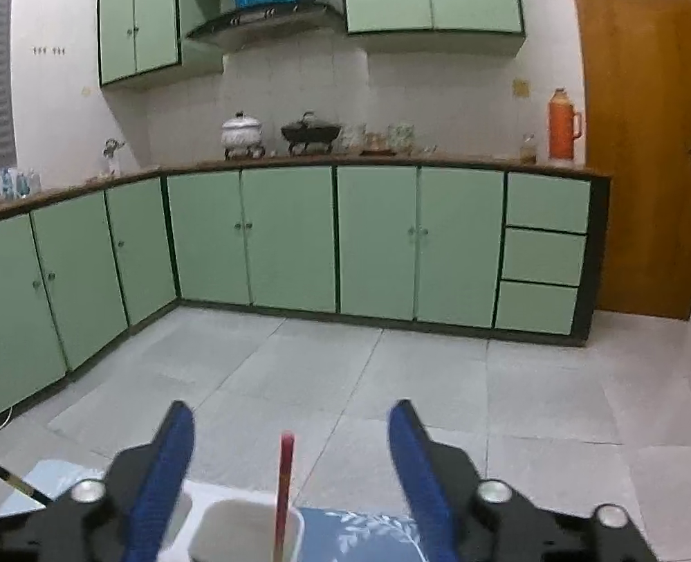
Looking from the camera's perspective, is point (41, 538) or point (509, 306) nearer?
point (41, 538)

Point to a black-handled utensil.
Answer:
[14, 482]

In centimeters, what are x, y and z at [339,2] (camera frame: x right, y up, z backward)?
(1.9, 156.8, -201.9)

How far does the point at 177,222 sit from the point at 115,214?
16.38 inches

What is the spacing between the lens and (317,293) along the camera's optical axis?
203.7 centimetres

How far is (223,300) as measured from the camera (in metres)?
2.209

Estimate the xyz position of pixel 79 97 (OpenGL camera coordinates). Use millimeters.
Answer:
(-1505, 1110, -1956)

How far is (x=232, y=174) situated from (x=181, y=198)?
0.341 meters

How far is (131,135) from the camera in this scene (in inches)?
95.25

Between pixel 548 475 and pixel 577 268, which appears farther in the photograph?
pixel 577 268

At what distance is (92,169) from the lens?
2135 mm

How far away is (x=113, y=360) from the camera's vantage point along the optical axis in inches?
66.21

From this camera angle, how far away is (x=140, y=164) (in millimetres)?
2533

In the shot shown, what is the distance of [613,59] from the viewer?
172.3 cm

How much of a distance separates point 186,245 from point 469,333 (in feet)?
4.937

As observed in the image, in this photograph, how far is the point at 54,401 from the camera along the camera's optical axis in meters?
1.339

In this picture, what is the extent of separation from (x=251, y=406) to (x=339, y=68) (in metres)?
1.810

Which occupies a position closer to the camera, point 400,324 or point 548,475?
point 548,475

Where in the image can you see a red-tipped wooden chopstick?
(282, 501)
